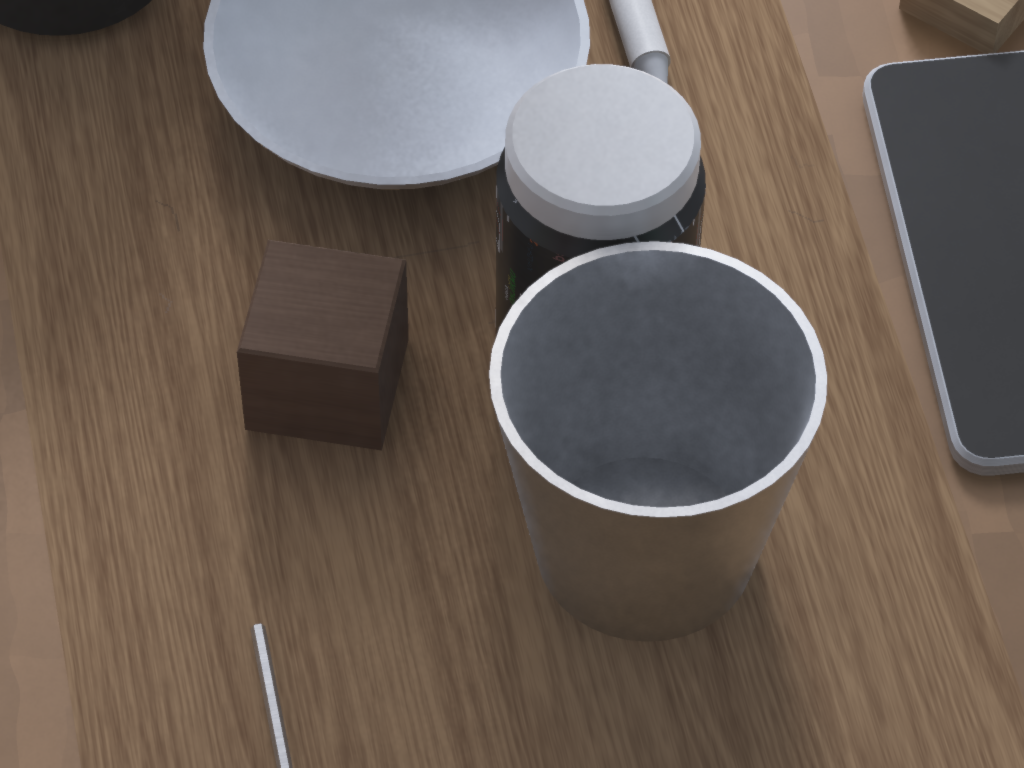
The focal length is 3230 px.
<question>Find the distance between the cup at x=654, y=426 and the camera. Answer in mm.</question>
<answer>approximately 955 millimeters</answer>
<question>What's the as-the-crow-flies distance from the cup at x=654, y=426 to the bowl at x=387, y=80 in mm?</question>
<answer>approximately 167 millimeters</answer>
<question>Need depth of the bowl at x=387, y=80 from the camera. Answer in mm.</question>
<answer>approximately 1049 millimeters</answer>
